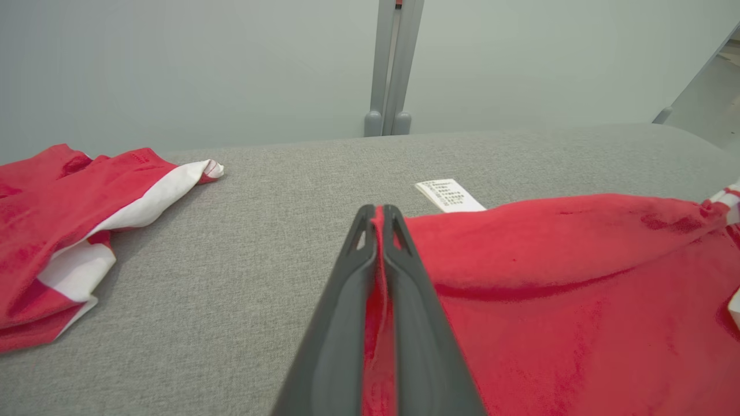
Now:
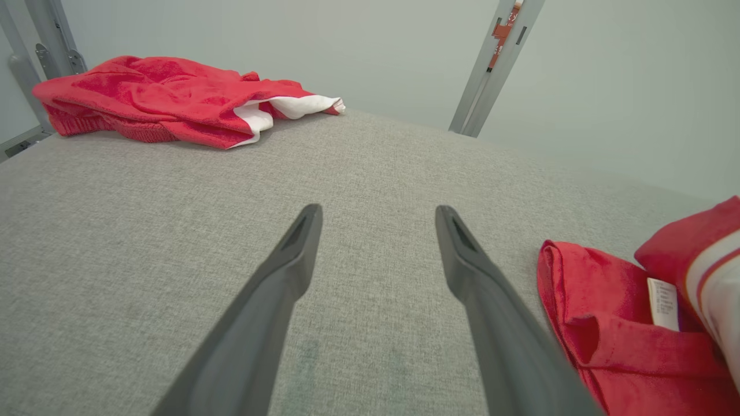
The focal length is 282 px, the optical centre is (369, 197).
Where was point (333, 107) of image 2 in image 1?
[205, 175]
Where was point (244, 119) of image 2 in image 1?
[59, 288]
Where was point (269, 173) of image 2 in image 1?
[127, 362]
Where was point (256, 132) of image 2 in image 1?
[85, 297]
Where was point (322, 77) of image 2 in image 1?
[198, 92]
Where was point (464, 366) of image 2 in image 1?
out of view
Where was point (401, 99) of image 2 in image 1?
[304, 92]
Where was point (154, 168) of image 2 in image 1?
out of view
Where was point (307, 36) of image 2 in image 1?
[156, 48]
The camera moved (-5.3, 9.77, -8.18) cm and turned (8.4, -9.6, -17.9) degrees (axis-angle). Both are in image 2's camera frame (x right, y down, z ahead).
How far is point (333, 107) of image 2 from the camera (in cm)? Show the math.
Match in image 1: (205, 175)
Lens distortion: small
Without the rotation = (205, 175) rotated by (-8.4, 9.6, 17.9) degrees = (271, 178)
Parallax in y = 178 − 107 = 71 px
Pixels from centre = 178 − 197 = -19 px
Depth = (focal length × move down − pixels from centre × move ahead) ÷ parallax = (282 × 9.77 − (-19) × (-8.18)) ÷ 71 = (2755.14 − 155.42) ÷ 71 = 2599.72 ÷ 71 = 36.6 cm
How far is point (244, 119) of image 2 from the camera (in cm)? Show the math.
Match in image 1: (59, 288)
Lens distortion: too large to triangulate
Depth by eye ≈ 26.6 cm
